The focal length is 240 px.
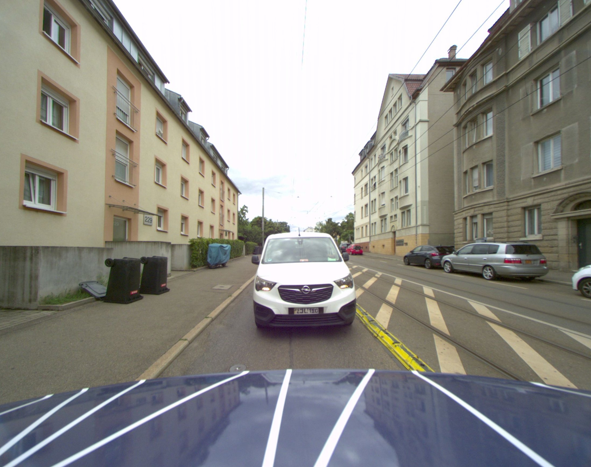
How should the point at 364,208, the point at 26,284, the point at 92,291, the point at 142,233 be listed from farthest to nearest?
the point at 364,208 → the point at 142,233 → the point at 92,291 → the point at 26,284

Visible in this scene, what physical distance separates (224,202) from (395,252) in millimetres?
20437

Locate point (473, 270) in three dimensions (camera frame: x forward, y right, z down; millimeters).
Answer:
(11043, 7950, 1690)

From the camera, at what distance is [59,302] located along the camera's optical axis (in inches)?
199

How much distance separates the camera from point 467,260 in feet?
38.1

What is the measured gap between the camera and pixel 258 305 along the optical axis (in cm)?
368

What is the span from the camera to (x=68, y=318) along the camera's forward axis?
15.2ft

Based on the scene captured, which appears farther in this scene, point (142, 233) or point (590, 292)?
point (142, 233)

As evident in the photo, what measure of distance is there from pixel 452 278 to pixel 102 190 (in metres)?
15.5

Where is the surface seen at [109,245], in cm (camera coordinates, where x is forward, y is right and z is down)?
(865, -673, 45)

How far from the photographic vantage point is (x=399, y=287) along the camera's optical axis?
9026mm

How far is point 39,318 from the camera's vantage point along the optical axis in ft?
14.8

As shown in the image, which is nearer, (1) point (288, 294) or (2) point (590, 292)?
(1) point (288, 294)

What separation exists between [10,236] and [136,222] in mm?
5313

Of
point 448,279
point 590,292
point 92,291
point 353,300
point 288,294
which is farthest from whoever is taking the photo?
point 448,279

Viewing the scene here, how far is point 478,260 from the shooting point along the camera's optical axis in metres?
10.8

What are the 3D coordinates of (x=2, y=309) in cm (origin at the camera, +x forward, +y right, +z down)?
(452, -567, 147)

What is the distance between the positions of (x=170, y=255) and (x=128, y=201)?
9.92ft

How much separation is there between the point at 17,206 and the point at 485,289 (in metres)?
14.6

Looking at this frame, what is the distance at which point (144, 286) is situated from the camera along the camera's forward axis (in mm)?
6307

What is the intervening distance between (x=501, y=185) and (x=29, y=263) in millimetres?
20266

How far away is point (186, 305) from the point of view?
6.15 metres

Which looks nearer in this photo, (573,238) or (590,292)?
(590,292)
